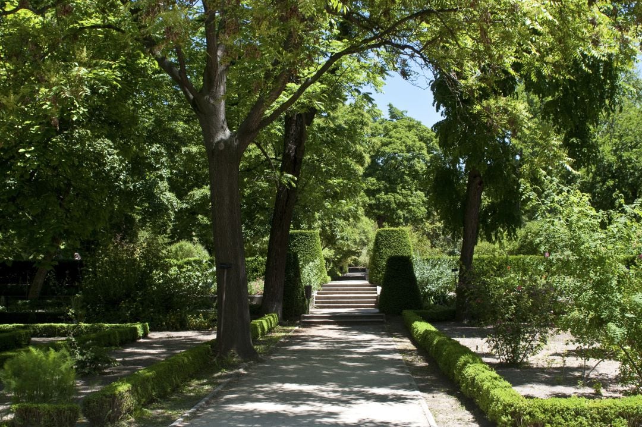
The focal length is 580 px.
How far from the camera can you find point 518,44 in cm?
976

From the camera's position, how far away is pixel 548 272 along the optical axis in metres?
8.54

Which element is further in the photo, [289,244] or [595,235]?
[289,244]

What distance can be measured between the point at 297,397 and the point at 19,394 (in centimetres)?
374

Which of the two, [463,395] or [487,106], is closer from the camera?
[463,395]

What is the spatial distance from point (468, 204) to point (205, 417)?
1268 centimetres

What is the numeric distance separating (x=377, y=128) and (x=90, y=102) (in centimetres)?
3394

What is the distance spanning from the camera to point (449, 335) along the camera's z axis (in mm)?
15570

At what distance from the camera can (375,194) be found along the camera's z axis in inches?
1724

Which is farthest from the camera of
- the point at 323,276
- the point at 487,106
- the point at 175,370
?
the point at 323,276

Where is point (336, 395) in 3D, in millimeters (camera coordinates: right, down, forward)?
(230, 2755, 8789)

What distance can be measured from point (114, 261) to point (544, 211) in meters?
14.2

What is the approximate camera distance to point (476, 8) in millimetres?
8664

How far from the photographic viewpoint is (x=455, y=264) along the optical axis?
2448cm

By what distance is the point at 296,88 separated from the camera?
12.9 metres

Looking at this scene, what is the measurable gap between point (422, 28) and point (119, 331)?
413 inches

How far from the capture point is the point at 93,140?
14961 mm

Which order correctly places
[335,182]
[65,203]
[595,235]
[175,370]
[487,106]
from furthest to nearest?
[335,182], [65,203], [487,106], [175,370], [595,235]

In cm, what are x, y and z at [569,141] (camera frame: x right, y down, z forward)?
(729, -210, 1697)

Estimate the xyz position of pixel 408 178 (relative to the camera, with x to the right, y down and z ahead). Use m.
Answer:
(6.70, -2.70, 44.28)

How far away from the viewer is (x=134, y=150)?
605 inches

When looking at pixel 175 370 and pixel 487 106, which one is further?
pixel 487 106

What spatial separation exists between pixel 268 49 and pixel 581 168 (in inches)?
461
